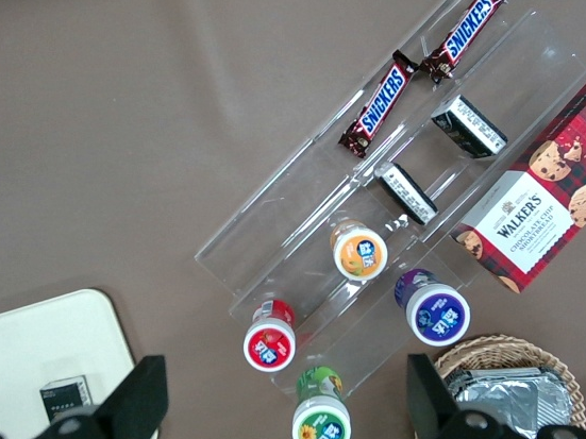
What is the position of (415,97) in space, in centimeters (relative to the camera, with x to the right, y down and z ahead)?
(16.1, -16.1, 54.5)

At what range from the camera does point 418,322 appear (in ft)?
1.233

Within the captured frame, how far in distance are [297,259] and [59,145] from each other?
1.116ft

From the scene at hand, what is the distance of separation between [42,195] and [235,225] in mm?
252

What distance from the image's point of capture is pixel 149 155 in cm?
56.2

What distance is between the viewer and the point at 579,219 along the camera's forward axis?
0.384 m

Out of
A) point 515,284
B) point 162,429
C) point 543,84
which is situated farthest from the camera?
point 162,429

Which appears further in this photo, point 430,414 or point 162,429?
point 162,429

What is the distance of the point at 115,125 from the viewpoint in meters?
0.559

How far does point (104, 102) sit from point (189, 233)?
198 mm

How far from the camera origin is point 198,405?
1.971 ft

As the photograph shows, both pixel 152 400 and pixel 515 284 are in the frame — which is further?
pixel 515 284

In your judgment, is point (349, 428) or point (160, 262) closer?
point (349, 428)

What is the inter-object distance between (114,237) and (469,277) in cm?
47.6

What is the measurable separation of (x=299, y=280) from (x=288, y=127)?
0.205 metres

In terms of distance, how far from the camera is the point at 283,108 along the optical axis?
553 millimetres

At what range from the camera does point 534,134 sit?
52.8 cm

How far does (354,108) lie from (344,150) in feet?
0.184

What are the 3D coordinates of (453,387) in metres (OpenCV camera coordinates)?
(0.206, 0.216, 0.536)

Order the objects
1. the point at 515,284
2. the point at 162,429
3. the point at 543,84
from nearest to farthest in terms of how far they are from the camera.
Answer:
1. the point at 515,284
2. the point at 543,84
3. the point at 162,429

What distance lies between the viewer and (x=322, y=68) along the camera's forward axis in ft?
1.790

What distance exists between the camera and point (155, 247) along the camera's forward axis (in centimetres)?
57.7

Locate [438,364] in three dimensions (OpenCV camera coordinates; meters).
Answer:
(0.205, 0.204, 0.587)
